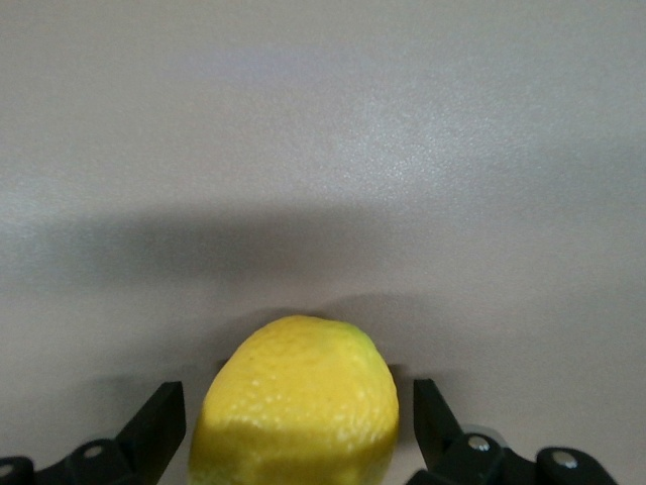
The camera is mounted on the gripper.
Prompt: Checking: how far is the surface at (578, 360) from my camera right now?
Response: Approx. 0.159 m.

Prompt: How far is the lemon at (294, 404) located from the surface at (618, 97)?
Response: Approx. 0.161 m.

Prompt: what is distance of the lemon at (294, 404) to the camera
Response: Approx. 0.109 m.

Prompt: Give me the depth of the surface at (181, 245).
Response: Approx. 0.153 m.

Prompt: Out of the surface at (565, 289) and the surface at (243, 382), which is closer in?
Response: The surface at (243, 382).

Prompt: I want to know how far the surface at (224, 197) is from the surface at (565, 289).
Response: Approx. 0.140 m.

Prompt: quick q: the surface at (303, 162) under 0.3 m from the cam?
Response: Yes.

Prompt: What depth does the camera see the surface at (618, 97) at?
Response: Approx. 0.146 m.

